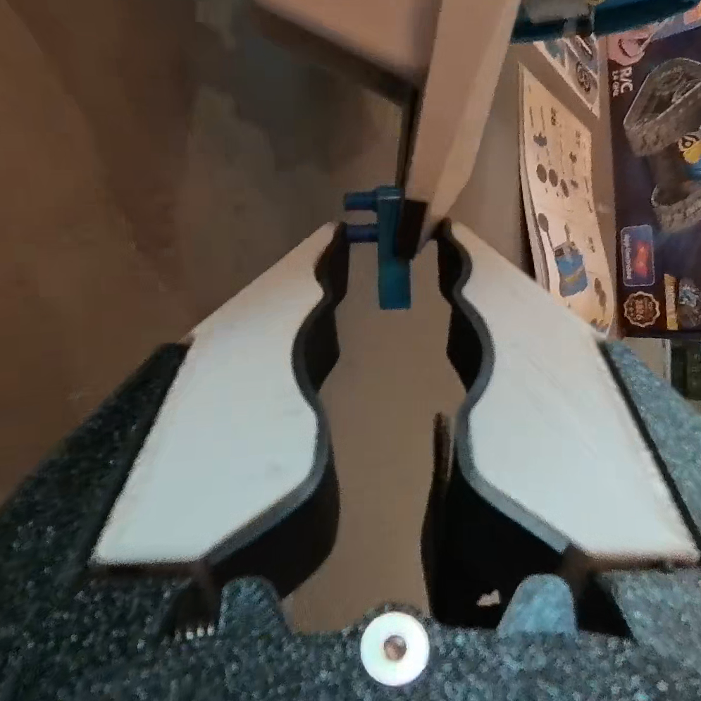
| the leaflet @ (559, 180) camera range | 369 millimetres |
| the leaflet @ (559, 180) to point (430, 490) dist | 236 millimetres |
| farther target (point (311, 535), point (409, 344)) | Point (409, 344) |
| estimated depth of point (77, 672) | 60 millimetres |
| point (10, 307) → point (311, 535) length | 96 millimetres |
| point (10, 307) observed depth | 134 millimetres |
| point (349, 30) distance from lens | 111 millimetres |
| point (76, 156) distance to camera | 141 millimetres |
